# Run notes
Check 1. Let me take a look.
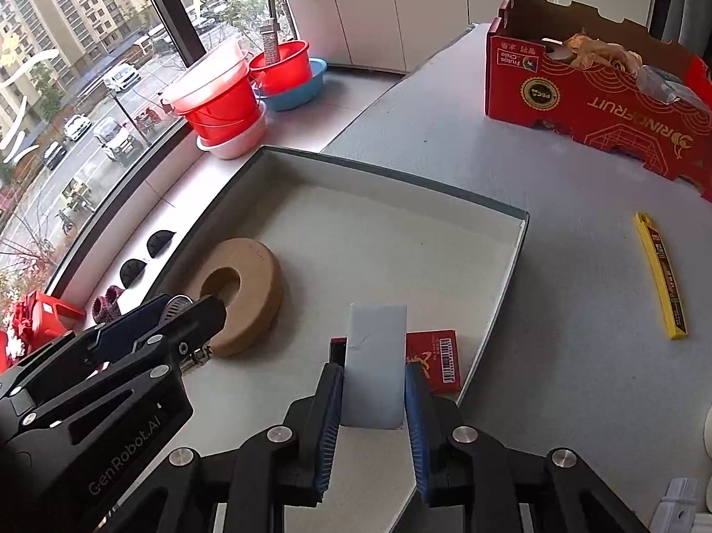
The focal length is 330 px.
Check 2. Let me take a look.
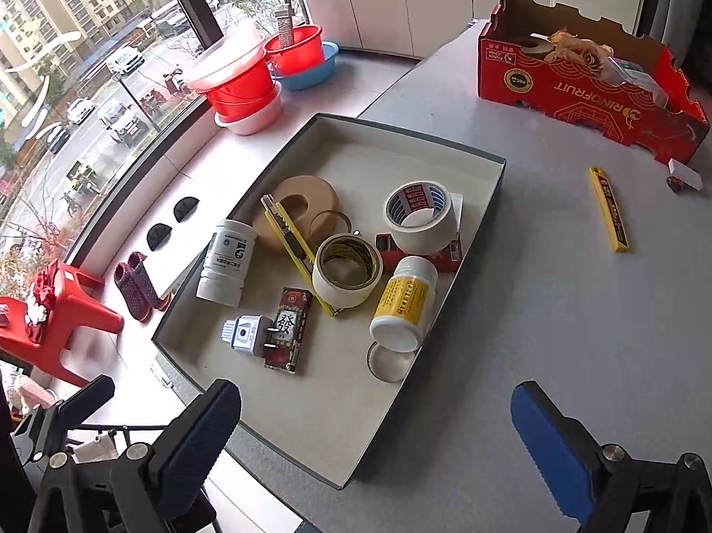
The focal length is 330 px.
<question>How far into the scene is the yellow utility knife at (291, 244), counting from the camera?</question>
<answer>Approx. 258 millimeters.</answer>
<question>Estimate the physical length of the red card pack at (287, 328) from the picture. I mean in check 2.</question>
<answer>Approx. 66 millimeters.</answer>
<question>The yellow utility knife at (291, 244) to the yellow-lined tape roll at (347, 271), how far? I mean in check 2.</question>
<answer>Approx. 51 millimeters.</answer>
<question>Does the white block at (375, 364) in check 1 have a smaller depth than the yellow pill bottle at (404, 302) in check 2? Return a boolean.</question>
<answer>True</answer>
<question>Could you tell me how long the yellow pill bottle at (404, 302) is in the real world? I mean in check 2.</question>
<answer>Approx. 67 millimeters.</answer>
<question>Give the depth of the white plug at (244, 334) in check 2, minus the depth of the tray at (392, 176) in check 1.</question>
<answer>42 millimeters.</answer>
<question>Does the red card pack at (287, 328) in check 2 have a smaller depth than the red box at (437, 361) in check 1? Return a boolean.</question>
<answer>False</answer>
